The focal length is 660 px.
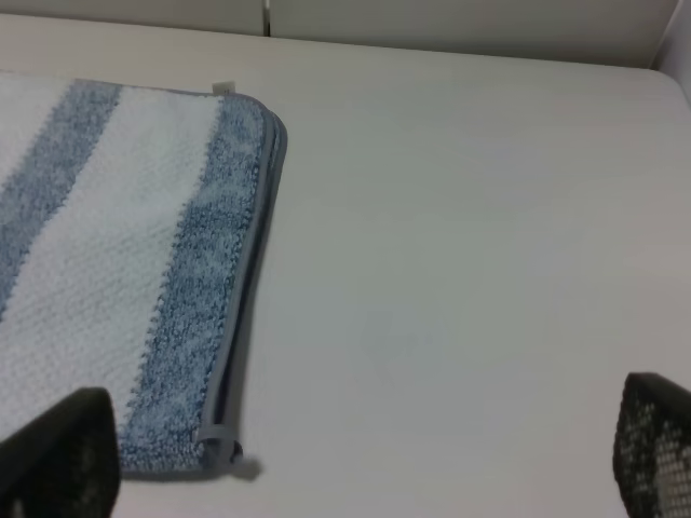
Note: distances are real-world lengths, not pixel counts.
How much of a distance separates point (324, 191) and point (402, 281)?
10.7cm

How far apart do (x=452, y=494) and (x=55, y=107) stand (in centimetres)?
42.4

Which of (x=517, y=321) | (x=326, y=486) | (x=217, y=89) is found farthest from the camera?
(x=217, y=89)

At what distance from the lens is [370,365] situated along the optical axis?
426mm

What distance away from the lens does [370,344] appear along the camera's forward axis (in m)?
0.436

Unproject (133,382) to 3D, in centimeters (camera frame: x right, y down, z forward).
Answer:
(-12.7, 7.2, 39.0)

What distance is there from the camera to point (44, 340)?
402 millimetres

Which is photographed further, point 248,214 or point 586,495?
point 248,214

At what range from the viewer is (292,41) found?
0.668 m

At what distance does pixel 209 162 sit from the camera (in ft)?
1.663

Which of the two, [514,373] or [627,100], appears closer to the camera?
[514,373]

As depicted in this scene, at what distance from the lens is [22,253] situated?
434 mm

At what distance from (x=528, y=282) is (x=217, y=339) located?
0.746 feet

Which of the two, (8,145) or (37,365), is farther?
(8,145)

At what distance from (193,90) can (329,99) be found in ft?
0.408

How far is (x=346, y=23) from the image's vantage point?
69.9 cm

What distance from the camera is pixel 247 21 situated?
2.291 feet

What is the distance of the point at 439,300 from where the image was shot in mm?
465

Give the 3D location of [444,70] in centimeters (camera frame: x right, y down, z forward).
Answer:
(9.5, -18.9, 65.5)

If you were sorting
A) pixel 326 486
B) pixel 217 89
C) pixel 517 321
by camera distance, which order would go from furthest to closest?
pixel 217 89
pixel 517 321
pixel 326 486

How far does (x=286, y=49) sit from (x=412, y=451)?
0.435m

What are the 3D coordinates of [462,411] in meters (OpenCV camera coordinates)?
(0.070, 0.094, 0.409)

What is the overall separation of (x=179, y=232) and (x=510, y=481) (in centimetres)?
26.7
